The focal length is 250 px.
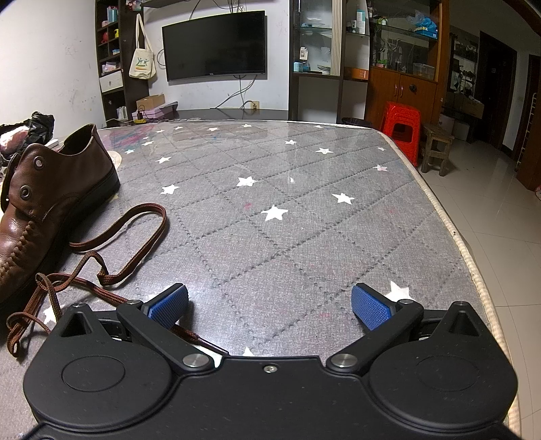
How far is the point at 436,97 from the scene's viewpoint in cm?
173.6

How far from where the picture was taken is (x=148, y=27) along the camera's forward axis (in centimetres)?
174.2

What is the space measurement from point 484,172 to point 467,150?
2.325 ft

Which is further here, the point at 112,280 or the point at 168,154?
the point at 168,154

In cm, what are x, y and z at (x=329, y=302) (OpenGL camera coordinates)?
(3.8, -5.0, -15.4)

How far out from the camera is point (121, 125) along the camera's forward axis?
6.841ft

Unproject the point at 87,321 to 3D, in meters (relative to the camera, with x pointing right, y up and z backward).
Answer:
(-0.062, -0.032, -0.063)

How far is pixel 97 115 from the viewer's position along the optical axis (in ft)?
6.524

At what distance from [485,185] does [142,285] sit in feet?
9.399

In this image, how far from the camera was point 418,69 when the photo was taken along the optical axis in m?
1.696

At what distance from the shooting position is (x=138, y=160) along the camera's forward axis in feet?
1.133

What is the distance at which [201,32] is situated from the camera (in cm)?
175.2

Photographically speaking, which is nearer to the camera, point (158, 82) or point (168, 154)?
point (168, 154)

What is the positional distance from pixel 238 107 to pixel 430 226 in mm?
2355

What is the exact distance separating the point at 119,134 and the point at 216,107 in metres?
2.008

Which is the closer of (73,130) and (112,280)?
(112,280)

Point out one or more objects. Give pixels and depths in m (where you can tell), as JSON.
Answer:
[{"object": "loose brown lace", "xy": [112, 250]}, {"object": "table", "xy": [304, 220], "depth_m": 0.223}]

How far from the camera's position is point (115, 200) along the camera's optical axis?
24.6 centimetres
